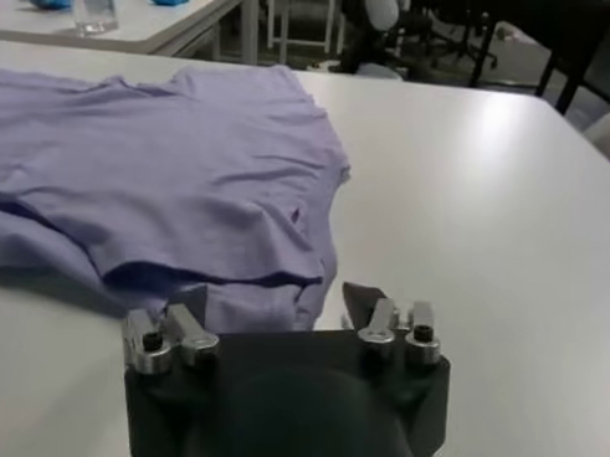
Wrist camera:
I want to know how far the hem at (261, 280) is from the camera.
259 mm

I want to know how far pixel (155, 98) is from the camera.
462 mm

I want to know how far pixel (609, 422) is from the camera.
195 mm

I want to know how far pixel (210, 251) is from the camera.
265 mm

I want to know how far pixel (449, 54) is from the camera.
3562 mm

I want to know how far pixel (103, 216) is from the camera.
277 mm

